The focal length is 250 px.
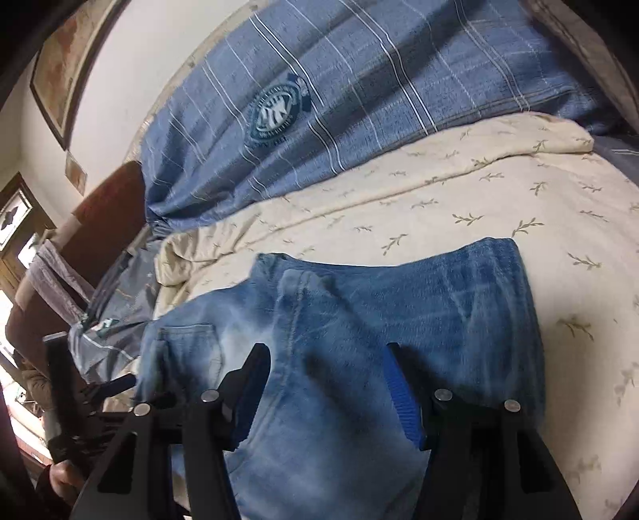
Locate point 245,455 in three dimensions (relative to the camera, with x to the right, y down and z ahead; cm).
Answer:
(-5.1, 11.4, 12.6)

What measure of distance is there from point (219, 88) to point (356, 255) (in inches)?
19.30

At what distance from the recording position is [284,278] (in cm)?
17.6

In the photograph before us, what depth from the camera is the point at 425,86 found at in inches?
9.94

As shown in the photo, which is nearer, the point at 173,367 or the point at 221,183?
the point at 173,367

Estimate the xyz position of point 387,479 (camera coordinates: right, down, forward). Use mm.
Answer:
(29, 91, 83)

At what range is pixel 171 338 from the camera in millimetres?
253

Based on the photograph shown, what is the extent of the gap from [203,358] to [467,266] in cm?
23.8

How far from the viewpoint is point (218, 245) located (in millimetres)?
478

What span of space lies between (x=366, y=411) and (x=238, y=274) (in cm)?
30.6

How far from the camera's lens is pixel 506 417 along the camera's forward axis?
0.181 feet

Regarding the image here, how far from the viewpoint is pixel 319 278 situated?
167 millimetres

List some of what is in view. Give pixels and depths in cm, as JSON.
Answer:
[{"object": "jeans", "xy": [399, 300], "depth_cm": 13.2}]

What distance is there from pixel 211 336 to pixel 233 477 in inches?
5.75

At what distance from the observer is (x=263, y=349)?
114 mm

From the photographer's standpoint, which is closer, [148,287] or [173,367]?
[173,367]

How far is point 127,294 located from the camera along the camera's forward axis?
479mm

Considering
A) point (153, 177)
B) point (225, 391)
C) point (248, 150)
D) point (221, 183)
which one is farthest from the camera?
point (153, 177)
